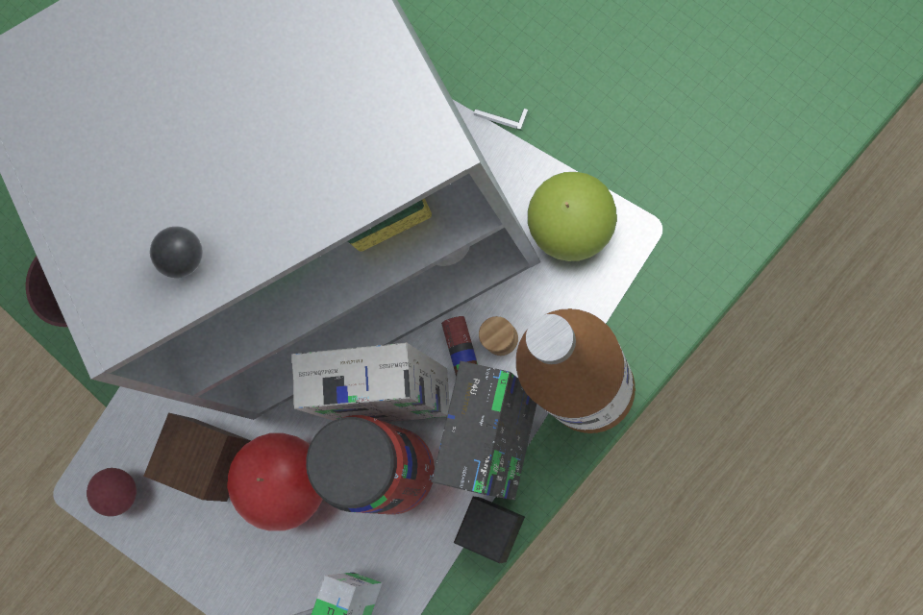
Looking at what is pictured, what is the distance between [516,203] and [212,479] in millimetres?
356

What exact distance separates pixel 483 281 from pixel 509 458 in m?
0.178

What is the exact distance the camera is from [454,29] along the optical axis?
3.922 ft

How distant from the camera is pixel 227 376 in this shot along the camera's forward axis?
1.004 meters

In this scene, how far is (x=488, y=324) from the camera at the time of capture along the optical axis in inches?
43.71

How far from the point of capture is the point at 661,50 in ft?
3.794

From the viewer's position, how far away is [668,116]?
1145 millimetres

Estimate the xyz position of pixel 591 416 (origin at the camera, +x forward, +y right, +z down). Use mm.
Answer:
(972, 97, 81)

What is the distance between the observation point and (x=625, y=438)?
2042 mm

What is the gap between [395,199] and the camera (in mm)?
841

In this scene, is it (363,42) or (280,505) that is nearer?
(363,42)

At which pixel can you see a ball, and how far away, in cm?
[176, 252], 82.8 cm

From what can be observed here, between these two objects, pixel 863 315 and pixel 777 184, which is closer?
pixel 777 184

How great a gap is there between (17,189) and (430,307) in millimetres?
382

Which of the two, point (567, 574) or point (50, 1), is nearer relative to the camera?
point (50, 1)

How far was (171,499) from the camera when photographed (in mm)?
1167

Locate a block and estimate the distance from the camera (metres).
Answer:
(488,529), 1.069 metres

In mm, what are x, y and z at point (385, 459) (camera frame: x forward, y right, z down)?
(987, -58, 115)

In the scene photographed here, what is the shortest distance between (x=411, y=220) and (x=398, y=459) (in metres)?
0.184
